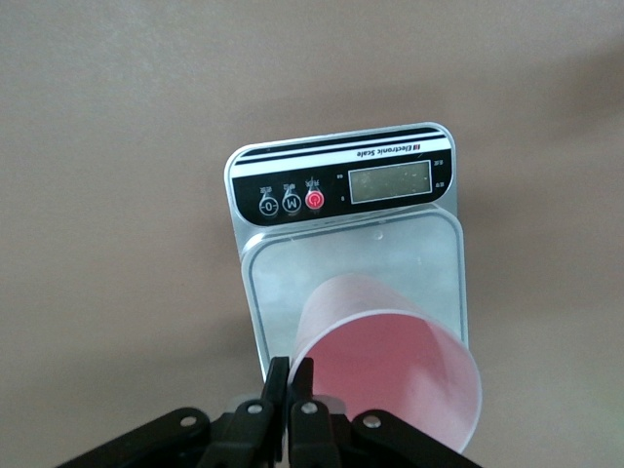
**Question:** Depth estimate for the surface at x=373, y=121, please. No need to be exact.
**Answer:** 251 millimeters

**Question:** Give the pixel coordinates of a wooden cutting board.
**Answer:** Not in the image

**Question:** What's the z-distance of the surface at x=110, y=118 from the camera? No need to be exact.
**Answer:** 229 millimeters

**Question:** Camera-to-scale at x=346, y=244 range? No need to be exact.
**Answer:** 241 millimeters

